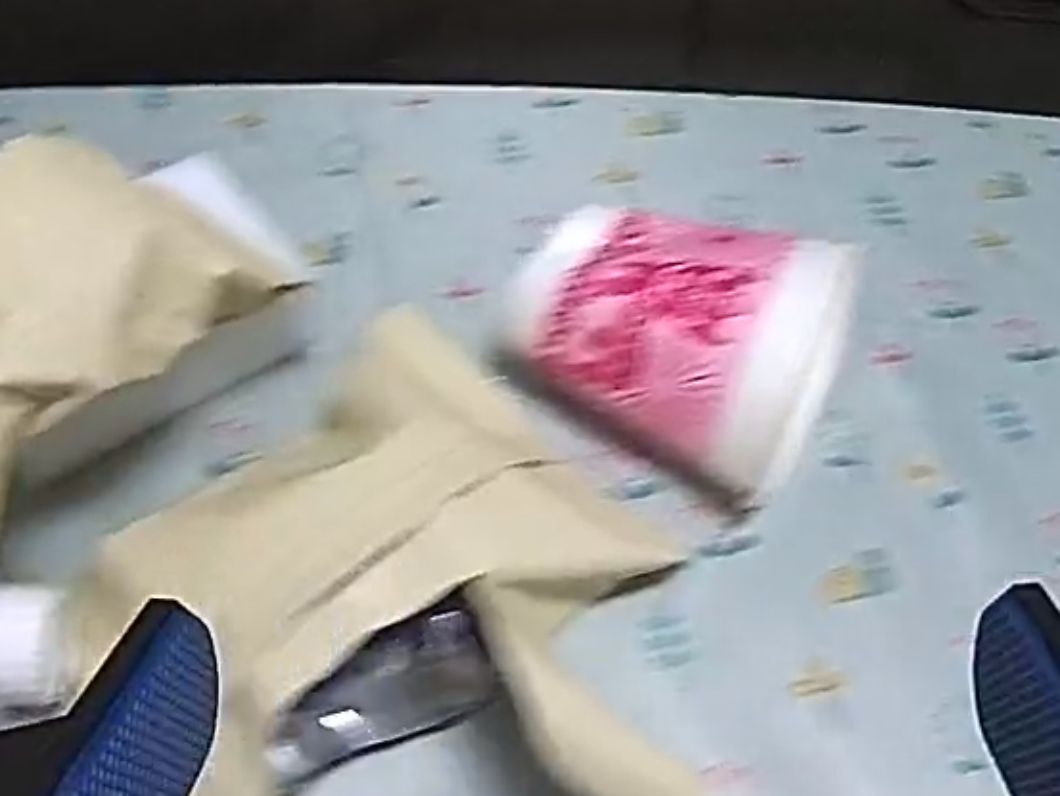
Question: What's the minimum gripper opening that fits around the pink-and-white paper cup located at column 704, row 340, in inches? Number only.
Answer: 3.5

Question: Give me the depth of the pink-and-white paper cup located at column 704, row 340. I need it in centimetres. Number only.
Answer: 30.9

